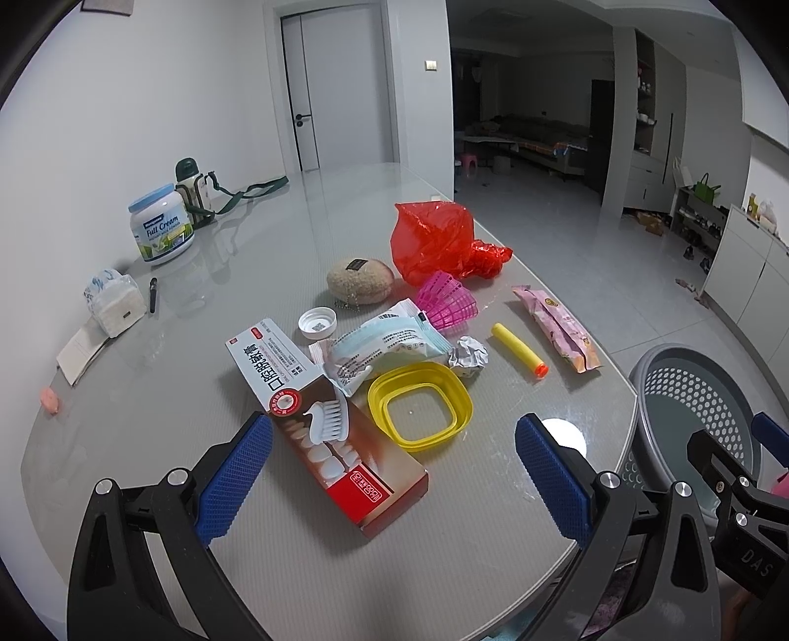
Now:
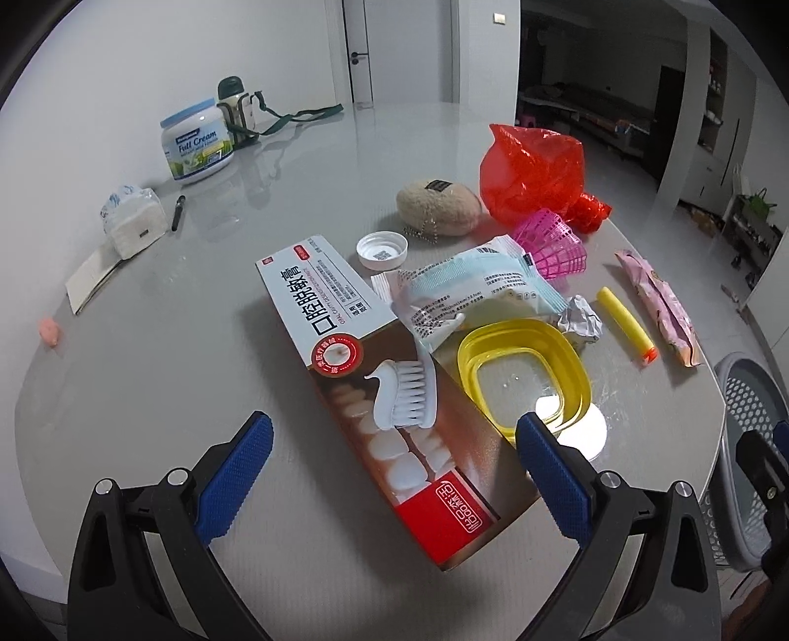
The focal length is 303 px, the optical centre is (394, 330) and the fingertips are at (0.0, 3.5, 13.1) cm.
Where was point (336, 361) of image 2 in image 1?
[285, 406]
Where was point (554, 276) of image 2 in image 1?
[450, 324]
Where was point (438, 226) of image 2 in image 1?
[358, 298]
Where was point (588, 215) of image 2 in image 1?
[486, 264]
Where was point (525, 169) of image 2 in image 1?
[424, 239]
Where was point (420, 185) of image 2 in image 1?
[342, 267]
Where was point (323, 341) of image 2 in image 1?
[275, 394]
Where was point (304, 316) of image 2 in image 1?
[262, 379]
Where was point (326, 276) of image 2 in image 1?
[275, 349]
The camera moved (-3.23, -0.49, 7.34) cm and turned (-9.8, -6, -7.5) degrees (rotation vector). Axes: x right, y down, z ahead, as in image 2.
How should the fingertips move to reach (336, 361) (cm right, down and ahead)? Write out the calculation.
Same point in image 1: (285, 406)
Lens distortion: too large to triangulate
Depth ≈ 13.7 cm
Right of the camera = (x - centre x) * depth / focal length = (336 - 394) * 13.7 / 303 = -2.6 cm
Down from the camera = (y - centre y) * depth / focal length = (361 - 330) * 13.7 / 303 = 1.4 cm
From the fingertips = (right, down, depth) - fingertips = (-2.6, 1.4, 13.7) - (0.0, 3.5, 13.1) = (-2.6, -2.1, 0.6) cm
Between the fingers? maybe
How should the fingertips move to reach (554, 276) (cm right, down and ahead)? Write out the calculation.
Same point in image 1: (450, 324)
Lens distortion: too large to triangulate
Depth ≈ 20.3 cm
Right of the camera ≈ 12.0 cm
Down from the camera ≈ -4.0 cm
From the fingertips = (right, down, depth) - fingertips = (12.0, -4.0, 20.3) - (0.0, 3.5, 13.1) = (12.0, -7.5, 7.2) cm
Between the fingers? no
